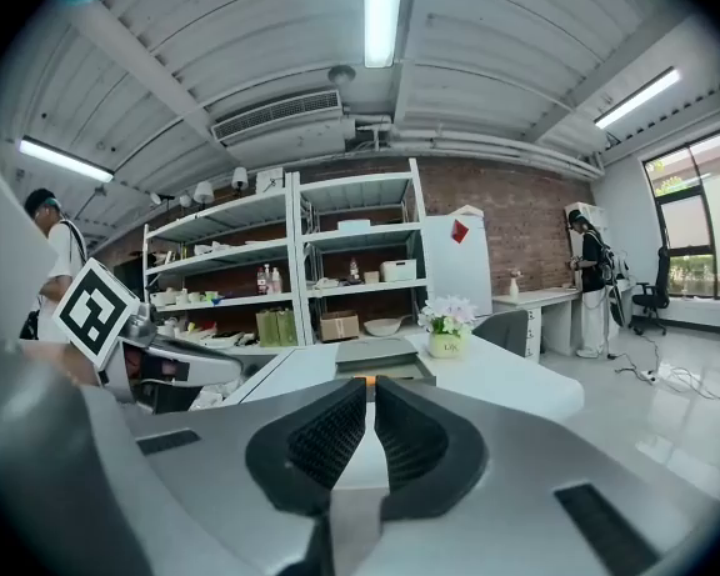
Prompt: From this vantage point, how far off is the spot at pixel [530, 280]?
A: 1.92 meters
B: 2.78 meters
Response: A

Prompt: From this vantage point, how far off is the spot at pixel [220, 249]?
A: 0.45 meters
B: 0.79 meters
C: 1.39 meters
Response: C

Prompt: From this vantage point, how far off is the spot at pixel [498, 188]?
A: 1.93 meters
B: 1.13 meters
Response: A

